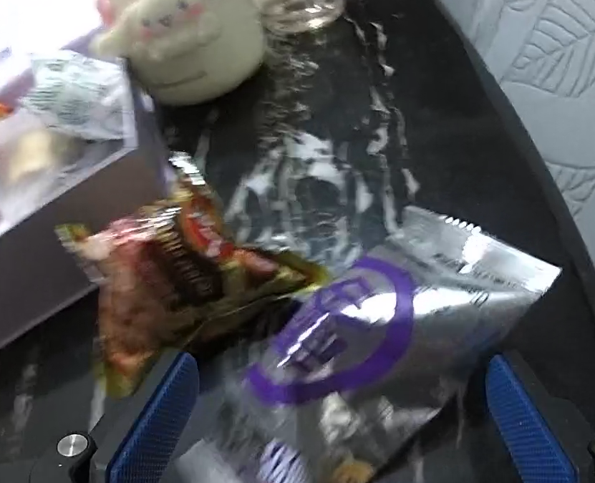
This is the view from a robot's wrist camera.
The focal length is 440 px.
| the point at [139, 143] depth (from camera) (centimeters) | 18.3 |
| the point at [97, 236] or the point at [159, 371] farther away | point at [97, 236] |
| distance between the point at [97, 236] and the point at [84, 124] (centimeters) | 13.2 |
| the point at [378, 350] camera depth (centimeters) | 11.1 |
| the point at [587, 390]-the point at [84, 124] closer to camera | point at [587, 390] |
